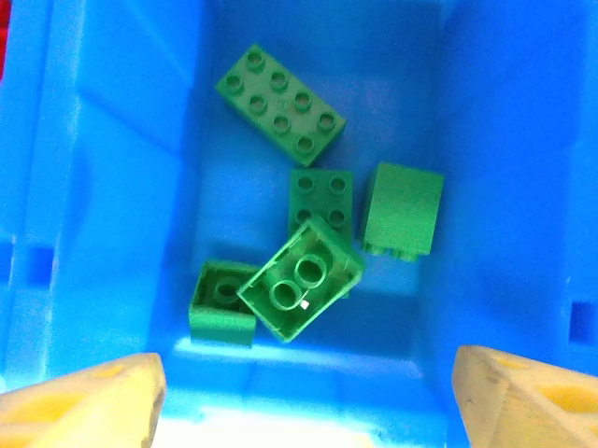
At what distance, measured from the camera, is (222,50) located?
20.2 cm

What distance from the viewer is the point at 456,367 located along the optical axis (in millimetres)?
92

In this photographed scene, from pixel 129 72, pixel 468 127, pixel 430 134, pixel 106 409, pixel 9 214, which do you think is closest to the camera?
pixel 106 409

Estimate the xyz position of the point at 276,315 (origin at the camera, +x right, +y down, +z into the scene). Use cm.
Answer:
(-1.1, 4.1, 16.2)

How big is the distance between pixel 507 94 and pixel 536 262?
6.7 cm

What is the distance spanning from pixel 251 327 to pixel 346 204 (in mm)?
74

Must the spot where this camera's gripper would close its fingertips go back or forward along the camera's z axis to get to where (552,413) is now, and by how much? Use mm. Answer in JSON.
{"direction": "back", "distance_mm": 34}

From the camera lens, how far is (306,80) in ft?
0.668

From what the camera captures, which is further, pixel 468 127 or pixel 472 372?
pixel 468 127

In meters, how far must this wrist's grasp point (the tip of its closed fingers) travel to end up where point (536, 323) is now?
0.069

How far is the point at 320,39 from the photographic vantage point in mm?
205

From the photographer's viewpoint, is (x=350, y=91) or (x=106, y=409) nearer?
(x=106, y=409)

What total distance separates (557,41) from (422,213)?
0.082 m

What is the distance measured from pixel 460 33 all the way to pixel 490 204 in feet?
0.329

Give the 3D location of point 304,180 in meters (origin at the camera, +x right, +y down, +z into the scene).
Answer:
(0.001, -0.022, 0.182)

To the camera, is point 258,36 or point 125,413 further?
point 258,36

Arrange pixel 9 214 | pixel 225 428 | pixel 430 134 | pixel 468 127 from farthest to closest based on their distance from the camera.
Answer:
1. pixel 430 134
2. pixel 468 127
3. pixel 225 428
4. pixel 9 214

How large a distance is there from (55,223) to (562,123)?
0.464 ft

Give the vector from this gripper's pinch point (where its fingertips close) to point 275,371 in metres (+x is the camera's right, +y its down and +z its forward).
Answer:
(-0.014, 0.033, 0.080)

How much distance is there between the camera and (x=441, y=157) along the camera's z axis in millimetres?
196

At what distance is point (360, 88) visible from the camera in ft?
0.669

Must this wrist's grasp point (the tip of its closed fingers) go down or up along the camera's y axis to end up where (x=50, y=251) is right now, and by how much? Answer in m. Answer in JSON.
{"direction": "up", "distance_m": 0.029}

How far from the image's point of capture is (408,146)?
203mm

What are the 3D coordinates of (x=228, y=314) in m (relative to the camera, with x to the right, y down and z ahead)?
(-0.034, 0.041, 0.168)

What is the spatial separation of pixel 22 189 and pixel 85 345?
0.159ft

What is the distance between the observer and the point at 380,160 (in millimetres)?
203

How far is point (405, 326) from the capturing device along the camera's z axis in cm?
19.9
